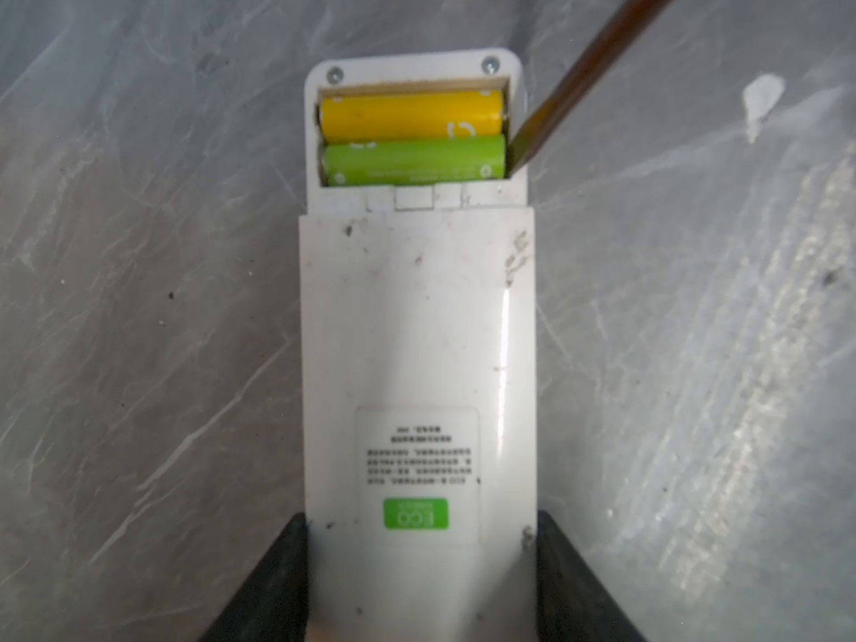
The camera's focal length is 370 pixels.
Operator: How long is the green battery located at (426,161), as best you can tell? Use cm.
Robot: Tip to tip, the green battery located at (426,161) measures about 4.2cm.
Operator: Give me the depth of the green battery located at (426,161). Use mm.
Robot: Measured from the camera, the green battery located at (426,161) is 84mm away.
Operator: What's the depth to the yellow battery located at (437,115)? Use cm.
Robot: The range from the camera to the yellow battery located at (437,115) is 8.4cm.
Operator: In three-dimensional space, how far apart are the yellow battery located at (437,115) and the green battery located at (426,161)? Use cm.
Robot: The direct distance between the yellow battery located at (437,115) and the green battery located at (426,161) works out to 1.0cm.
